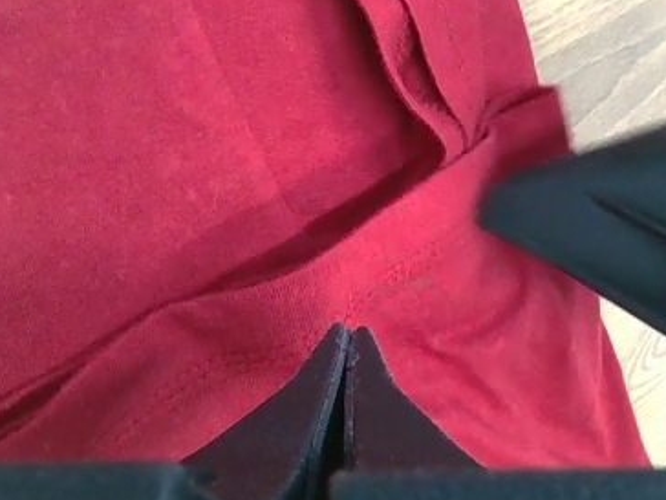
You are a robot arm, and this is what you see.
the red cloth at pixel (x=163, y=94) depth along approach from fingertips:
5.7 centimetres
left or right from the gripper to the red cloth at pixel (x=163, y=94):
left
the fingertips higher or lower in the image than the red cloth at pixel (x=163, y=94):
lower
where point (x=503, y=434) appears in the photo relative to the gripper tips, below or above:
below
